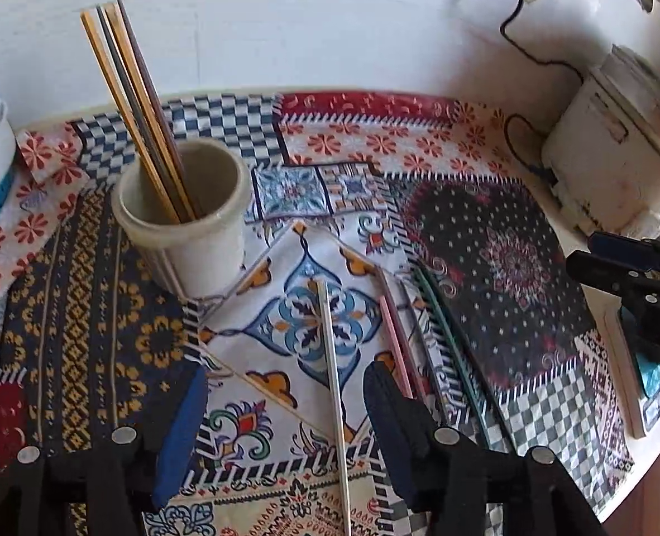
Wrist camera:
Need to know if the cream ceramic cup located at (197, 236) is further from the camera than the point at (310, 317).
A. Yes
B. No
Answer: B
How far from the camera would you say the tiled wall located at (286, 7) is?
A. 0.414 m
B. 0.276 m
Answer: B
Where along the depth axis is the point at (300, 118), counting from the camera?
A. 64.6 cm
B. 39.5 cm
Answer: B
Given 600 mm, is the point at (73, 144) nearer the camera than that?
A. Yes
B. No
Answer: A
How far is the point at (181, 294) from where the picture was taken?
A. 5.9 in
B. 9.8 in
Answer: B
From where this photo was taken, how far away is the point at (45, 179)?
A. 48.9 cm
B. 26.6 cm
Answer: B
